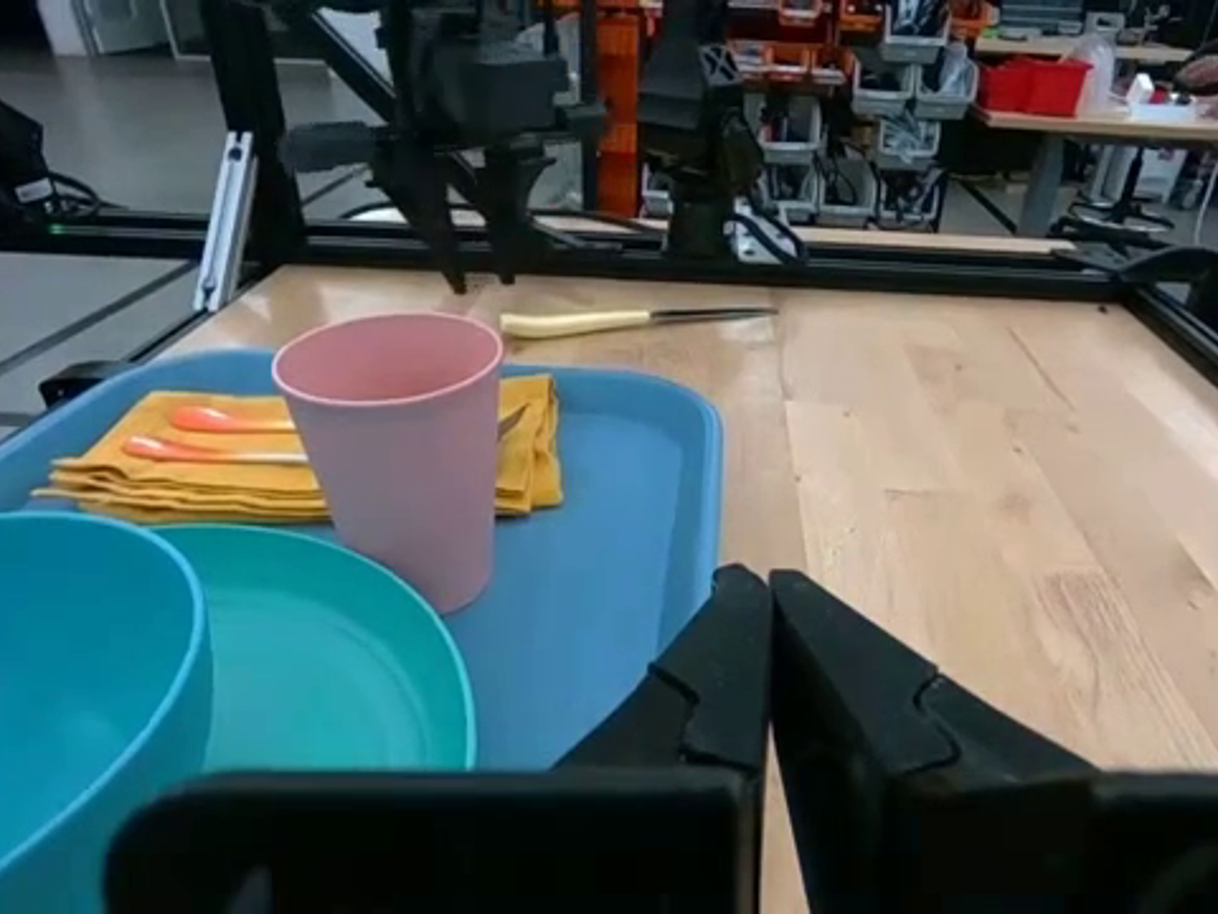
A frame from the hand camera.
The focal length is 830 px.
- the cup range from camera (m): 0.352
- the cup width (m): 0.068
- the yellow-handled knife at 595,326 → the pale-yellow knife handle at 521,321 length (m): 0.054
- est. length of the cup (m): 0.104
